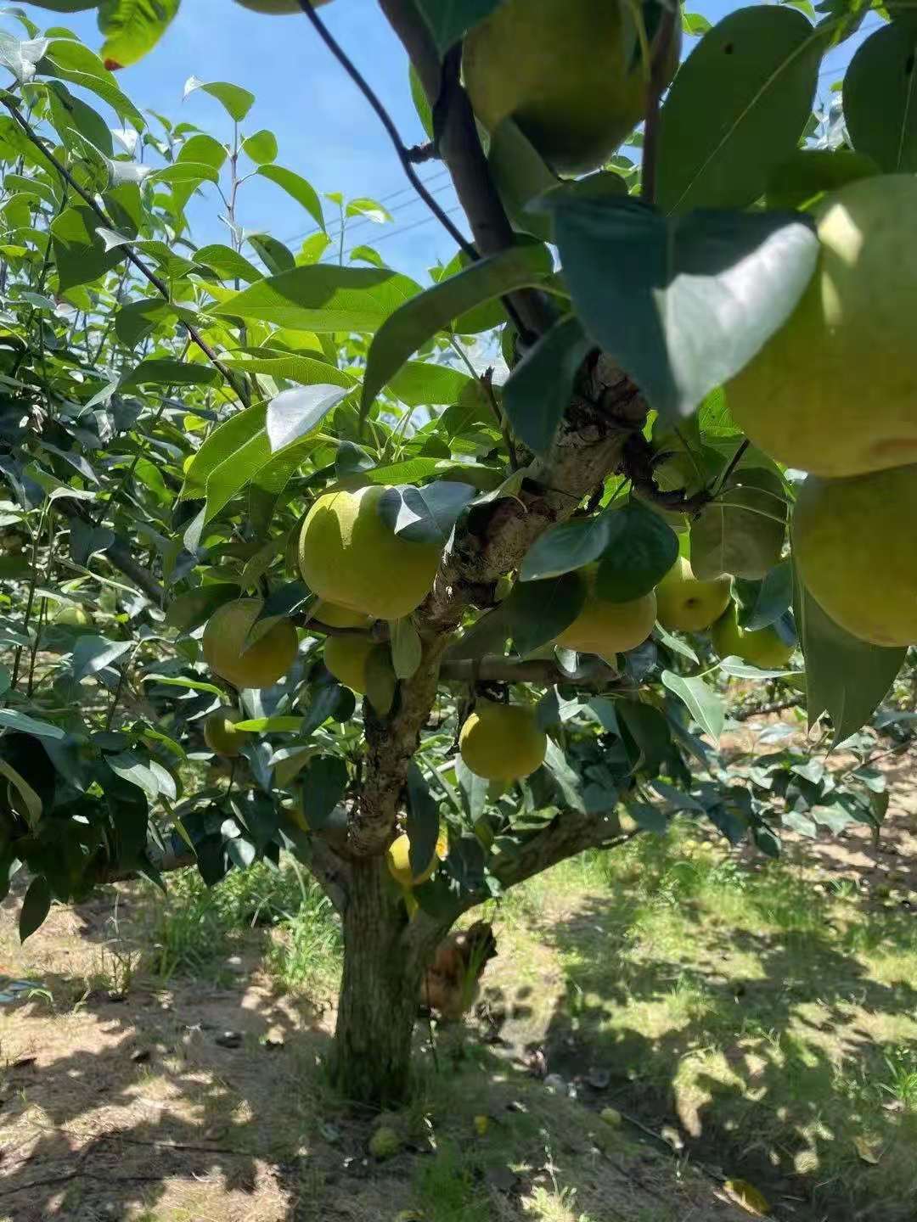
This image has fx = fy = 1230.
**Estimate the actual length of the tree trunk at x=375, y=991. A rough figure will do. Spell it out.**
forty-three centimetres

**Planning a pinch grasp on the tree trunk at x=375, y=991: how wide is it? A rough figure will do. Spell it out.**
fourteen centimetres

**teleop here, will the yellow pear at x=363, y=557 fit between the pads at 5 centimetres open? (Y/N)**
N

